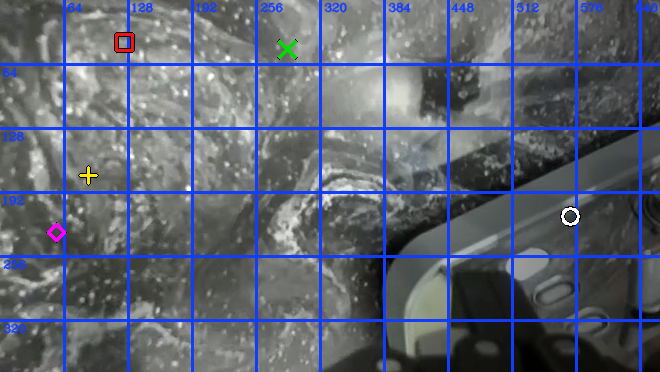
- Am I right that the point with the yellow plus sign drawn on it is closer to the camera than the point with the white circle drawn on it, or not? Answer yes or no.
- yes
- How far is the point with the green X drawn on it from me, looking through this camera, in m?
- 0.222 m
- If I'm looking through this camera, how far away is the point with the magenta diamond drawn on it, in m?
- 0.222 m
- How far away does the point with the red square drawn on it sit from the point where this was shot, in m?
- 0.203 m
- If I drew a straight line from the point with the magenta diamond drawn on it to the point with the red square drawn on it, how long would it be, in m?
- 0.065 m
